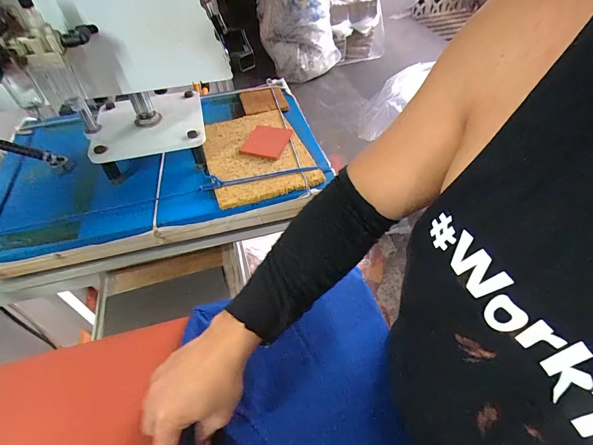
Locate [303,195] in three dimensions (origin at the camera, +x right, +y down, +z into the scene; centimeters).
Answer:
(1.2, -4.5, 55.4)

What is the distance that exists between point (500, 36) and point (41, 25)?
46.7 cm

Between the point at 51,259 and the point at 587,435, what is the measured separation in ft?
2.08

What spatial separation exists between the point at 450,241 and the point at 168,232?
44.2 cm

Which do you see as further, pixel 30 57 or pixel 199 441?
pixel 30 57

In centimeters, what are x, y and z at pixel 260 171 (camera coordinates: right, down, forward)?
(-6.4, -9.1, 57.8)

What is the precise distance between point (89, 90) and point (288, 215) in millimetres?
346

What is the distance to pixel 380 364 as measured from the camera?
42.9cm

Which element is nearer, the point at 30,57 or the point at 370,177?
the point at 370,177

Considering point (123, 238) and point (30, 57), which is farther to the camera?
point (123, 238)

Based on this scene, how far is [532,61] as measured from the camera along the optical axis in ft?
0.60

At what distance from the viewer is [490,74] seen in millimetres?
204

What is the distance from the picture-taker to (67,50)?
392mm

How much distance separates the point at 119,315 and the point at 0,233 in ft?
0.72

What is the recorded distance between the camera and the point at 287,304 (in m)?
0.35

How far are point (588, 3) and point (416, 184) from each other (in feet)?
0.50

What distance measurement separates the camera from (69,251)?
508 mm

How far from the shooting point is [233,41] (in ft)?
1.92

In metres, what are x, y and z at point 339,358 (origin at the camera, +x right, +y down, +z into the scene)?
(0.057, 0.180, 0.434)

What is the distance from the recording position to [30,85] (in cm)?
41.7

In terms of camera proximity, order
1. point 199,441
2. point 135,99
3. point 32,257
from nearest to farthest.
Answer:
point 199,441, point 32,257, point 135,99

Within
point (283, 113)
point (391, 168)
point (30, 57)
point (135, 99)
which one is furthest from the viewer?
point (283, 113)

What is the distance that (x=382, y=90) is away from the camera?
167.1 cm
